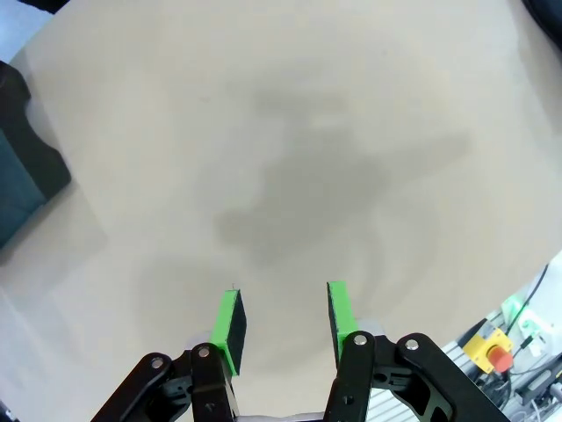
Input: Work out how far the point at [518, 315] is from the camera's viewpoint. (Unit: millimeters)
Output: about 471 mm
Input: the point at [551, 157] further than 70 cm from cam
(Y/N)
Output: N
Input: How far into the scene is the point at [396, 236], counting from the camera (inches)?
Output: about 12.3 in
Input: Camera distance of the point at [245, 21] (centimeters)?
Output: about 26.7 cm
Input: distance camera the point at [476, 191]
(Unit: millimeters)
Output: about 306 mm
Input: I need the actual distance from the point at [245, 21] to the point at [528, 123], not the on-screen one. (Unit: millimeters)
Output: about 342 mm
